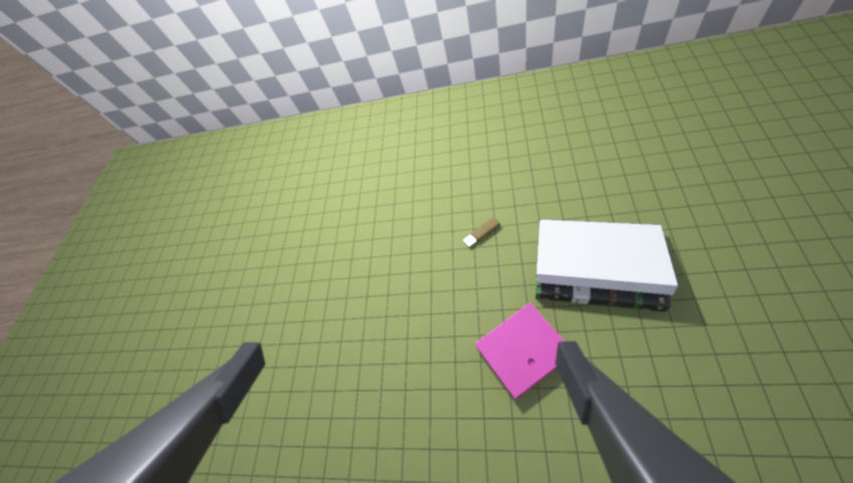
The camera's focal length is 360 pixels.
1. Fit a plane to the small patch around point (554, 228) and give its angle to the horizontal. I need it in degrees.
18
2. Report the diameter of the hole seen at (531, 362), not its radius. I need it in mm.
8
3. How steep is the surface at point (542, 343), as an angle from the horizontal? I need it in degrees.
0
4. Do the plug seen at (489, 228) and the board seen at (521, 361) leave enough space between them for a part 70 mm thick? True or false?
True
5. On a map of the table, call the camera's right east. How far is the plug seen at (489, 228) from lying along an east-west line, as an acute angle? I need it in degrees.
34
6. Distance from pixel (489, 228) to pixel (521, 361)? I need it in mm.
168
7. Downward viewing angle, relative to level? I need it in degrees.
58
